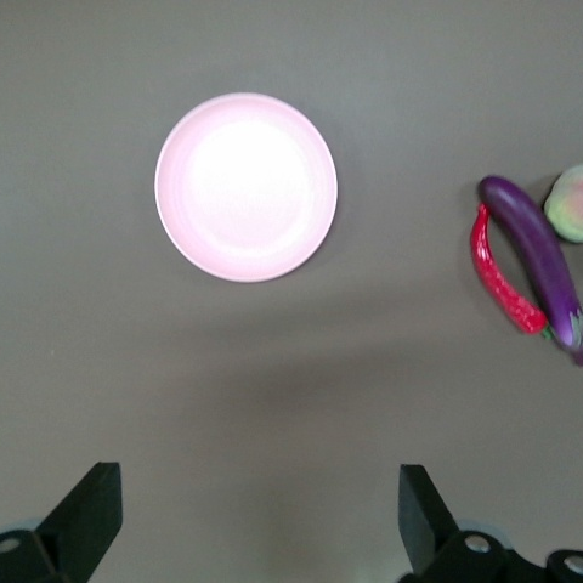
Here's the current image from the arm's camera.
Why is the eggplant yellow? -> The eggplant is actually purple, not yellow.
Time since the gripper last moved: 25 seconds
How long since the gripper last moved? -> The gripper last moved 25 seconds ago.
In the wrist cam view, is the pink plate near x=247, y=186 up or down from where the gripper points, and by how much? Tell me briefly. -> Should be 152 mm up.
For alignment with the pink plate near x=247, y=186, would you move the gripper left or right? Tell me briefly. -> From what I can see, left.
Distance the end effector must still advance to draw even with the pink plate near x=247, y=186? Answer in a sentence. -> It's 371 mm.
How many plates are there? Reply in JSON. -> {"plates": 1}
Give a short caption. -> Plate and vegetables on a gray surface
